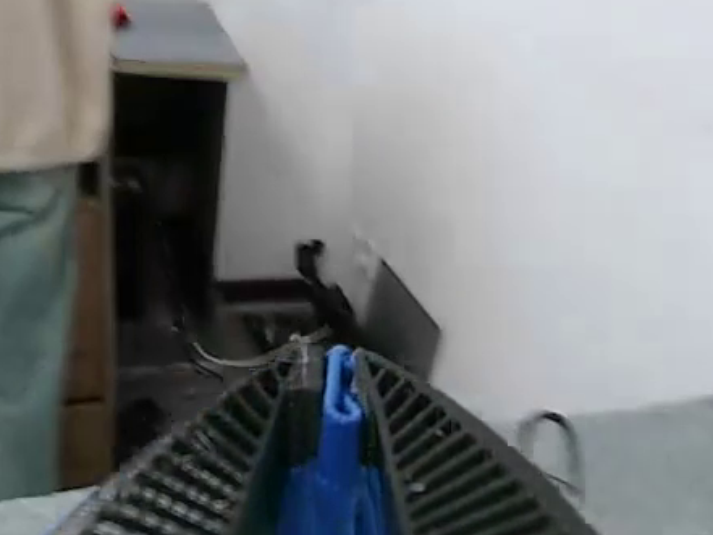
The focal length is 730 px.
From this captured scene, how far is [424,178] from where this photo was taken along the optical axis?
1.445 meters

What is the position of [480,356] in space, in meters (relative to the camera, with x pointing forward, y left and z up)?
(1.299, -0.218, -0.156)

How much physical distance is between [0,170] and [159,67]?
520mm

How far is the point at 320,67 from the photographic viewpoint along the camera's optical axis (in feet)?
5.701

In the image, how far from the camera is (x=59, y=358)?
43.52 inches

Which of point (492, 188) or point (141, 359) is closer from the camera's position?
point (492, 188)

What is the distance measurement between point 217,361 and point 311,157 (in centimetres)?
54.9

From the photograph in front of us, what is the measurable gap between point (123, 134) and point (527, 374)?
104.0 centimetres

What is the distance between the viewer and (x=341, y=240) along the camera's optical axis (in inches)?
76.59

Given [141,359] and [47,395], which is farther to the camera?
[141,359]

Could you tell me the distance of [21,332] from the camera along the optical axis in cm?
105.1

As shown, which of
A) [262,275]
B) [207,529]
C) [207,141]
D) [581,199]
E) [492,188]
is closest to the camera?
[207,529]

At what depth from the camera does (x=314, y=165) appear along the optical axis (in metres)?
1.850

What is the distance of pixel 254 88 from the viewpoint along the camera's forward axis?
5.816 ft

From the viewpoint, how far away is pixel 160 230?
5.924 ft

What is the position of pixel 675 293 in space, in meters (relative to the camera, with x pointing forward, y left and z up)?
(0.887, -0.382, -0.031)

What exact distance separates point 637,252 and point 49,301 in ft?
2.632

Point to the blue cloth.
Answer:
(332, 532)
